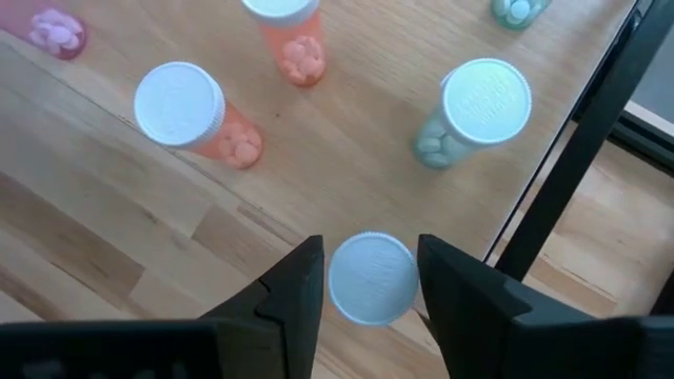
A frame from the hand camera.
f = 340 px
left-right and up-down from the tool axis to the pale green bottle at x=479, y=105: 2.9 cm right / 4.4 cm up
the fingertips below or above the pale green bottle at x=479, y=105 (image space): below
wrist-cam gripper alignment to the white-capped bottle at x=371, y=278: 0.3 cm left / 0.2 cm down
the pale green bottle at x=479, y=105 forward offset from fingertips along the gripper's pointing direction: 0.6 cm
